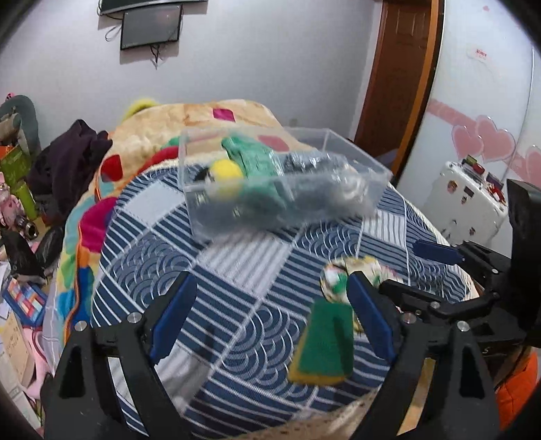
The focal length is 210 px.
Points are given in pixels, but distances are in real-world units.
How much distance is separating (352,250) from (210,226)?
0.530 ft

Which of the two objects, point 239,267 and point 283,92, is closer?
point 239,267

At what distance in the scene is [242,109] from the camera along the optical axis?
800 millimetres

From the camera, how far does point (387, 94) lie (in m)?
1.618

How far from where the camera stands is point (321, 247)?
0.236 meters

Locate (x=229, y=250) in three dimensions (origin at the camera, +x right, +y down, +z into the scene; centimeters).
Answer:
(-4.2, 3.2, 21.5)

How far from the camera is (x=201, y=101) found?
4.380 feet

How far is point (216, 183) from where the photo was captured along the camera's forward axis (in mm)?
174

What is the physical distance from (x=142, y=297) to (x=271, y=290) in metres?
0.119

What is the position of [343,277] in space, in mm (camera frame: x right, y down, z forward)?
(68, 53, 185)

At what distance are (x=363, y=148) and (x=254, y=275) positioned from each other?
2374 millimetres

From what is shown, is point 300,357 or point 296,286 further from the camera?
point 296,286

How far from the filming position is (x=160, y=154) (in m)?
0.438

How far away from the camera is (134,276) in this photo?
171 mm

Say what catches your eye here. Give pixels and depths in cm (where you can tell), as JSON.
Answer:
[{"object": "colourful blanket", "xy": [202, 118], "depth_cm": 67.3}, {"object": "crumpled floral cloth", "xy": [344, 273]}, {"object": "white suitcase", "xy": [469, 200]}, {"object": "yellow ball", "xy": [225, 173], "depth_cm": 21.1}, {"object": "clear plastic box", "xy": [285, 179]}]

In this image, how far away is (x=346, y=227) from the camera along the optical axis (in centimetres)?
26.6

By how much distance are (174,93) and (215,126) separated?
94.6cm
